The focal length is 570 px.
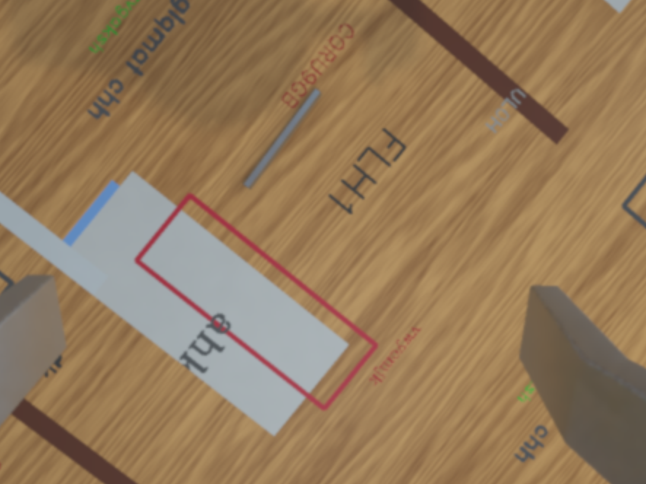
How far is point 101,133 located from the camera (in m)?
0.359

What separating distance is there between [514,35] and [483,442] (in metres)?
0.271

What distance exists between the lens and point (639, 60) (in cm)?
37.4

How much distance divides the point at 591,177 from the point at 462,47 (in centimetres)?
12.1

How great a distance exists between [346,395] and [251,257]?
0.111 m

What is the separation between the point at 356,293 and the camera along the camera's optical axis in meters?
0.372

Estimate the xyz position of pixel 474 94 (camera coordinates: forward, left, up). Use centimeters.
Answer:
(37.0, -10.0, 9.7)

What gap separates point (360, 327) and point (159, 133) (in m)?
0.181

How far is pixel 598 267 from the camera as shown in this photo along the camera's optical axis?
38.0 cm

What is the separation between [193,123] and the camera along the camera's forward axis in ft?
1.187

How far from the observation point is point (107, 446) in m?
0.370

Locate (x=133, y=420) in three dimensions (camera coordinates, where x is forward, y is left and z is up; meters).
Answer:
(0.370, 0.123, -0.116)

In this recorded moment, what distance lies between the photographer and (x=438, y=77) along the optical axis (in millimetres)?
368

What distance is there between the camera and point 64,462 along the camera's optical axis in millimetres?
369

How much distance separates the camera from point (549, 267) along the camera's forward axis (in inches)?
14.88

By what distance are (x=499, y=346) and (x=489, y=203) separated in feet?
0.315

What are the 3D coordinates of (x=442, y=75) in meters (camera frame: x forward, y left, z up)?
(0.368, -0.078, 0.109)
